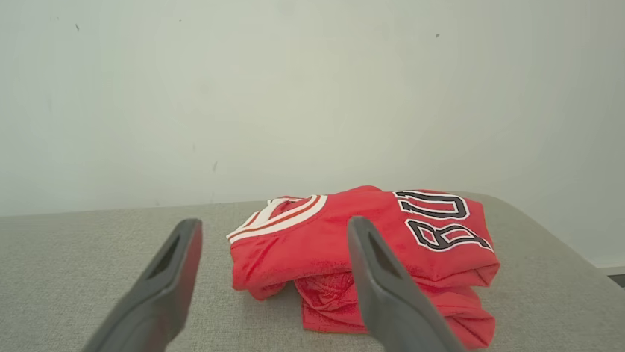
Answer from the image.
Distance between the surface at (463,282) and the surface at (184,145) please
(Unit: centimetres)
50.6 cm
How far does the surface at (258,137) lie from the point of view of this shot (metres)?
0.642 m
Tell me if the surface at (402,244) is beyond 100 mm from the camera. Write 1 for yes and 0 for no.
1
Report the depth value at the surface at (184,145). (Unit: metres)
0.632 m
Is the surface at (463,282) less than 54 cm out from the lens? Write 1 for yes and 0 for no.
1
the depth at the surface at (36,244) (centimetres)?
38.5 cm
